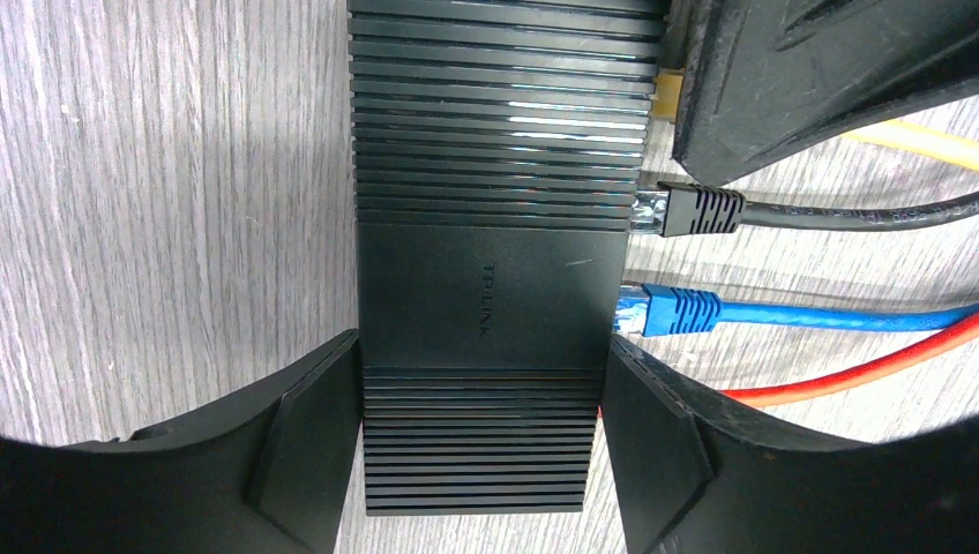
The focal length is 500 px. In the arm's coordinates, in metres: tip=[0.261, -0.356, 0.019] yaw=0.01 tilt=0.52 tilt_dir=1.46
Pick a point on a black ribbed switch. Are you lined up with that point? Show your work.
Black ribbed switch: pixel (479, 289)
Going straight down, the gripper lands at: (478, 339)
Gap right in the image ≈ -0.001 m
Gap up in the image ≈ 0.024 m
Image right, in the arm's axes = (cos(yaw), sin(yaw)) = (cos(0.01), sin(0.01)) = (1.000, 0.010)
Image up, in the arm's axes = (-sin(yaw), cos(yaw)) = (-0.010, 1.000)
Move = gap right × image right + gap up × image up = -0.001 × (1.000, 0.010) + 0.024 × (-0.010, 1.000) = (-0.001, 0.024) m
Target = tip + move = (0.261, -0.356) + (-0.001, 0.024) = (0.260, -0.332) m
Distance to move = √((-0.001)² + 0.024²) = 0.024 m
Lined up (within 0.02 m)? 0.024 ≥ 0.02, so no
